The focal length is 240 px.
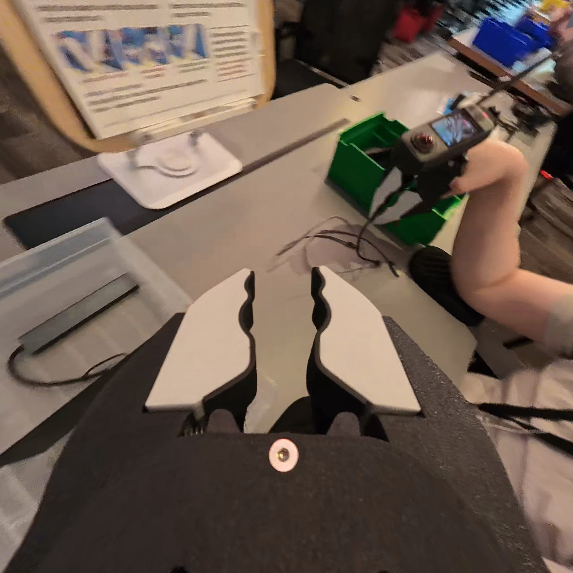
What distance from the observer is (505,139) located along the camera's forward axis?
106.2 centimetres

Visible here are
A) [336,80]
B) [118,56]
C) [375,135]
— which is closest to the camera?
[118,56]

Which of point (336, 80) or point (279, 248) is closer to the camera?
point (279, 248)

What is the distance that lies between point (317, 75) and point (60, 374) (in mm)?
1801

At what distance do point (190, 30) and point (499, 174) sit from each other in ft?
1.459

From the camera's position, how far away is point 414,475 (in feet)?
0.153

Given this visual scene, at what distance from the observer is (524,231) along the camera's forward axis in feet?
6.687

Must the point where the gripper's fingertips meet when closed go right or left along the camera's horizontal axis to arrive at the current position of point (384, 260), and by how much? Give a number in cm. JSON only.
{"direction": "right", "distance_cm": 20.9}

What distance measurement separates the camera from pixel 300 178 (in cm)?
56.1

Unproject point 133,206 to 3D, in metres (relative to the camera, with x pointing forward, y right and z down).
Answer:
(0.414, -0.264, -0.137)

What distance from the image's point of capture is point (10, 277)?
9.61 inches

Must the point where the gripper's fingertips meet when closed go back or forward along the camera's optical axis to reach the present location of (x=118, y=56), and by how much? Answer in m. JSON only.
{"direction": "forward", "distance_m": 0.117}

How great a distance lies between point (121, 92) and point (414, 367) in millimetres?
394

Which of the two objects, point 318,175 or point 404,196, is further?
point 318,175

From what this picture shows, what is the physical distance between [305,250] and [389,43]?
14.923ft

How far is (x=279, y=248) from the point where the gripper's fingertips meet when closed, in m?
0.317

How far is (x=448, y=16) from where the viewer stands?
433.4cm

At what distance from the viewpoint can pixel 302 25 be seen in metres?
1.293

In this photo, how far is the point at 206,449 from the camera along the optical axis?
50 millimetres

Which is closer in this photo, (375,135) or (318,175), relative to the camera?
(318,175)

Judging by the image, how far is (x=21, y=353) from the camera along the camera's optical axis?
11.26 inches

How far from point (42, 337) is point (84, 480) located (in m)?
0.351

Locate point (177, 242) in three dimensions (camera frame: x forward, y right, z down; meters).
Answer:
(0.406, -0.185, -0.074)

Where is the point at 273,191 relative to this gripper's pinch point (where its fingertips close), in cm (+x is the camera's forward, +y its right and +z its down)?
(37.4, -2.8, -19.7)

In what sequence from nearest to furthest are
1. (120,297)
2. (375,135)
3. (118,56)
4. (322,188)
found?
(118,56) < (120,297) < (322,188) < (375,135)

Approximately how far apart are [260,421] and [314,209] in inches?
16.31

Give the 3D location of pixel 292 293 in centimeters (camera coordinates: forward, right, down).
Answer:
(41.9, 1.0, 1.3)
